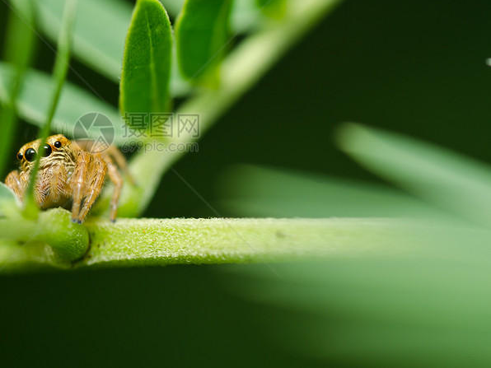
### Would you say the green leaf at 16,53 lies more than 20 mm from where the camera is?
yes

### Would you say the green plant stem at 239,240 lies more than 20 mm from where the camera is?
yes

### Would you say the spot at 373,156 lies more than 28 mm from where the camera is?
yes

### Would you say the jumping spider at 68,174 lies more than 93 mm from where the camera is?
no

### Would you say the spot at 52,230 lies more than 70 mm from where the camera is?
no

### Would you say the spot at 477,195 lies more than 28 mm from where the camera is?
yes

